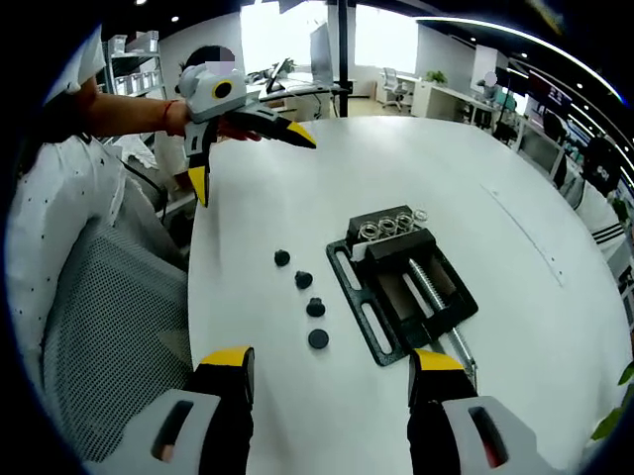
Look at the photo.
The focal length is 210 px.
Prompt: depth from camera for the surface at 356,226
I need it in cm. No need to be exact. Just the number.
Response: 22

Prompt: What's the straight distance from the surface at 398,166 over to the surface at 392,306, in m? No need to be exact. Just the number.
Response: 0.31

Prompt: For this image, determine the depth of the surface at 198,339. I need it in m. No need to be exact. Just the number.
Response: 0.18

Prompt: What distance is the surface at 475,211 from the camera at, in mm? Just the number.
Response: 302

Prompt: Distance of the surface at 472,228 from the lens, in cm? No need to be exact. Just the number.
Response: 28

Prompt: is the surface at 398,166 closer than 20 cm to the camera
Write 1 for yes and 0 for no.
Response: 0

